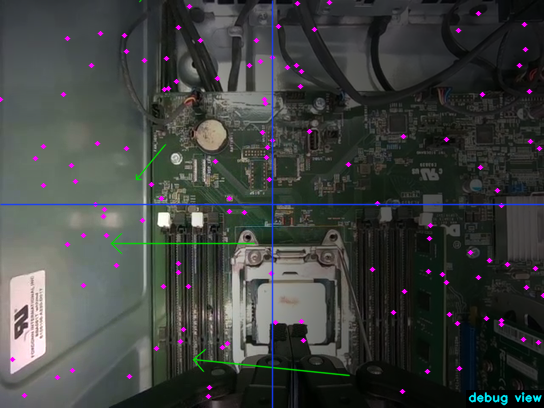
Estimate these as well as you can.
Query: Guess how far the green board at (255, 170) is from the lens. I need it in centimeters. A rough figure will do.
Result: Approximately 22 cm.
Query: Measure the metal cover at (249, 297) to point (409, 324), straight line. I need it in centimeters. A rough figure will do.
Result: It comes to 10 cm.
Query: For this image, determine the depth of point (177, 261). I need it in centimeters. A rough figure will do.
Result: It's roughly 22 cm from the lens.
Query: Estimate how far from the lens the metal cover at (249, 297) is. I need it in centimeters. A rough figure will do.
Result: Its depth is about 22 cm.
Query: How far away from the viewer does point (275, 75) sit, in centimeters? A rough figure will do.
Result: Roughly 24 cm from the viewpoint.
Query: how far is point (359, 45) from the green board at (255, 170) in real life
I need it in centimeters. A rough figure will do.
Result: I get 12 cm.
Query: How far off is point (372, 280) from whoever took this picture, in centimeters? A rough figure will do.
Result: About 22 cm.
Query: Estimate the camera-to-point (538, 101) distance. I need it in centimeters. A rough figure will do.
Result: About 22 cm.
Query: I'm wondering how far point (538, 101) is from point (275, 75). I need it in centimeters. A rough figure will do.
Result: It comes to 18 cm.
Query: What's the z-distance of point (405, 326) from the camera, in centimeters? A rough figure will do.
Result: Around 22 cm.
